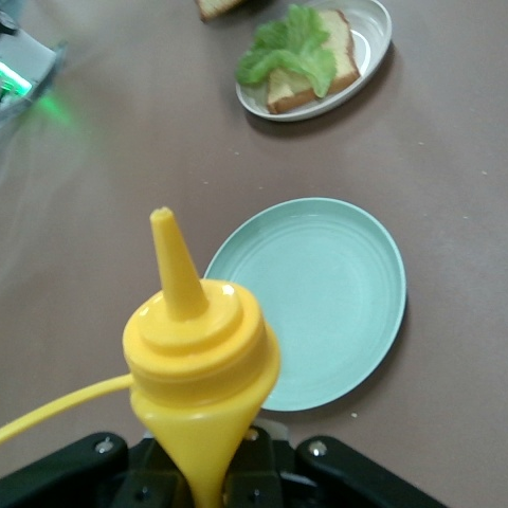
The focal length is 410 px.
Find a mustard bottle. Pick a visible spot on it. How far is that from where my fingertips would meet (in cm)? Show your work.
Where the fingertips would meet: at (226, 404), depth ≈ 16.4 cm
Mustard bottle: at (200, 343), depth ≈ 9.8 cm
Forward = object depth − fingertip depth = 9.8 − 16.4 = -6.6 cm
Right of the fingertips ≈ -0.2 cm
Down from the fingertips ≈ -3.9 cm
Total distance = √(forward² + right² + down²) = √((-6.6)² + (-0.2)² + (-3.9)²) = 7.7 cm
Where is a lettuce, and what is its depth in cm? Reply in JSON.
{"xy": [289, 42], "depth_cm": 51.2}
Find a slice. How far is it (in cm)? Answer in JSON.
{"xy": [289, 89], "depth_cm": 49.5}
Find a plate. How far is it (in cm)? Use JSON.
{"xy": [320, 264], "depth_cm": 38.7}
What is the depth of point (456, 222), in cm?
35.0
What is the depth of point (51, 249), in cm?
61.8
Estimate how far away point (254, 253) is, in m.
0.423
